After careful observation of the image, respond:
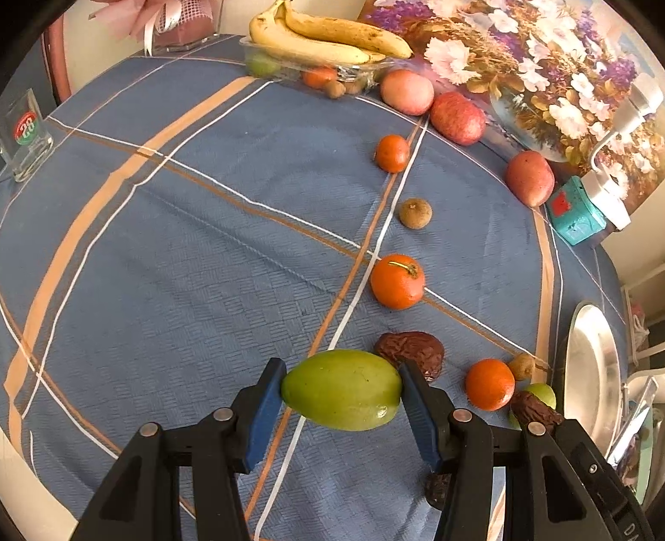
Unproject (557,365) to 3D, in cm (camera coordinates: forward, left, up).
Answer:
(19.2, -24.3, -9.5)

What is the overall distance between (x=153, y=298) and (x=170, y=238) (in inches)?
1.75

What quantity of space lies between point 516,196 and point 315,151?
0.896 ft

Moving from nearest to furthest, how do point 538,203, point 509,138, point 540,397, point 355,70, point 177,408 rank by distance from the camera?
1. point 177,408
2. point 540,397
3. point 355,70
4. point 538,203
5. point 509,138

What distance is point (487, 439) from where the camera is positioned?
0.180 feet

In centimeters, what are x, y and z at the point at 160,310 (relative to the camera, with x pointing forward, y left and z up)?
(13.9, 10.8, -2.2)

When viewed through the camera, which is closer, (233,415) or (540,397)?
(233,415)

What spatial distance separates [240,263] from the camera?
165 millimetres

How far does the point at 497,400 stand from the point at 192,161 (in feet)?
0.99

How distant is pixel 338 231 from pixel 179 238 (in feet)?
0.38

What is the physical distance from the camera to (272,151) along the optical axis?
21.3 cm

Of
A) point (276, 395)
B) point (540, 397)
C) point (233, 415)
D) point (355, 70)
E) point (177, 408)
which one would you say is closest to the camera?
point (233, 415)

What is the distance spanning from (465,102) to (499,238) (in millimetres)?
188

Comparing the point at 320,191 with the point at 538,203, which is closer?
the point at 320,191

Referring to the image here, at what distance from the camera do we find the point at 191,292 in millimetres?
149

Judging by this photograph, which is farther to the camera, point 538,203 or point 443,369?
point 538,203

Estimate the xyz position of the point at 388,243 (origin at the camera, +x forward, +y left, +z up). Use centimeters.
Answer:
(19.8, -4.2, 2.1)

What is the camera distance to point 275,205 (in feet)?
0.62

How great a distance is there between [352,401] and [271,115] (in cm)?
26.6

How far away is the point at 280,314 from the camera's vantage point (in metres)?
0.16

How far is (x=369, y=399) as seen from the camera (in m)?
0.09

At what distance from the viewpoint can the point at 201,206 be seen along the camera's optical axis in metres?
0.17

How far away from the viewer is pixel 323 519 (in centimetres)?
10.5
